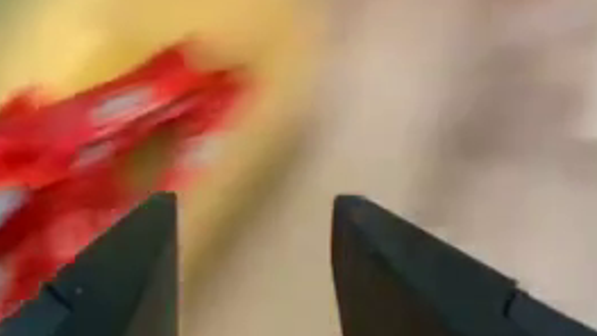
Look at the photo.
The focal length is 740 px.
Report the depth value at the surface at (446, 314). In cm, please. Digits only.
7.4

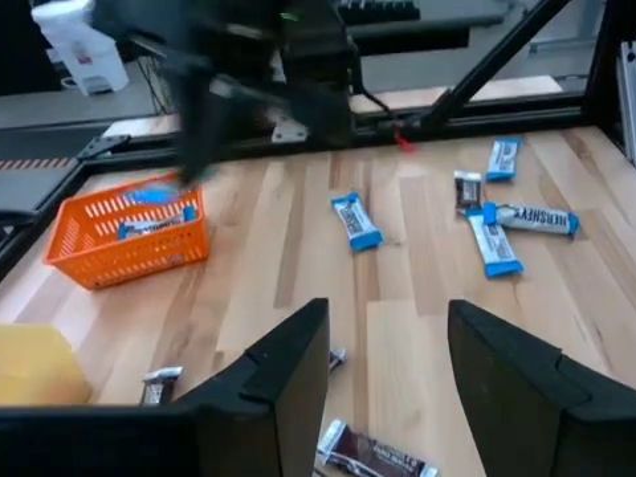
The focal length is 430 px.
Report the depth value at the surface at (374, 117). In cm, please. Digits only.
61.4

